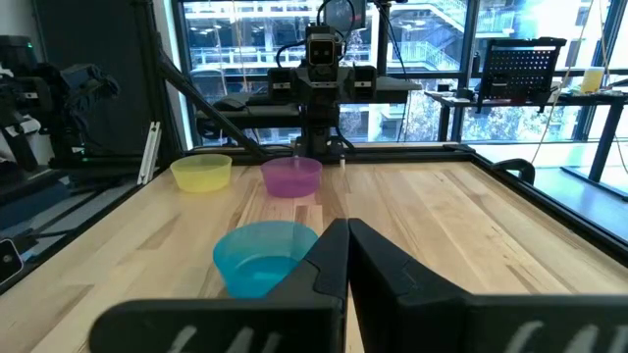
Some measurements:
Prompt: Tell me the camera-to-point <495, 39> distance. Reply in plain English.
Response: It's about 2.06 meters away.

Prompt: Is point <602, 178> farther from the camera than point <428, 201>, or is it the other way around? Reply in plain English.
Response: Point <602, 178>, by depth.

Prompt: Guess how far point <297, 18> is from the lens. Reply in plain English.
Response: 3.22 meters or so.

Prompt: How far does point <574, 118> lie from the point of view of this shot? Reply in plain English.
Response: Roughly 3.49 meters.

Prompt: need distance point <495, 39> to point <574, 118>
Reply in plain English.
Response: It comes to 2.22 meters.

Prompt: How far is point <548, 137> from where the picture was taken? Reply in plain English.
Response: Somewhere near 3.59 meters.

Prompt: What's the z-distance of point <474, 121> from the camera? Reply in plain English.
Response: Roughly 3.52 meters.

